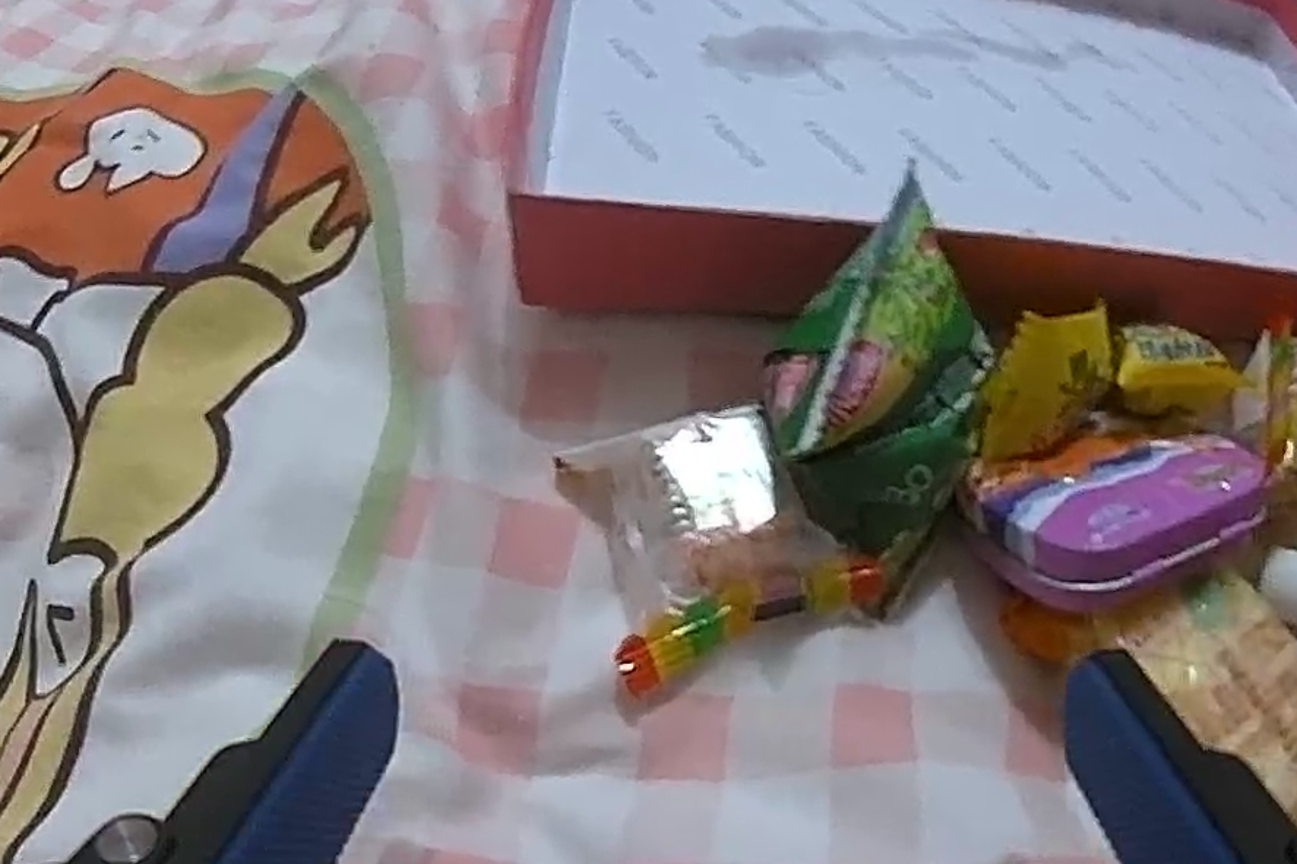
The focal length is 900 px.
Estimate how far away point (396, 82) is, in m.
0.207
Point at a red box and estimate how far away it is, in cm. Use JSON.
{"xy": [1081, 78], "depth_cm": 26.6}
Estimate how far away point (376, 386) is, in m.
0.182
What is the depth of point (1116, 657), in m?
0.106
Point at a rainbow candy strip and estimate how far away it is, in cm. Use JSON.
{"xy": [651, 658], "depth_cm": 15.2}
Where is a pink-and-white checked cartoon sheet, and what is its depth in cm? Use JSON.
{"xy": [66, 341], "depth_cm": 16.5}
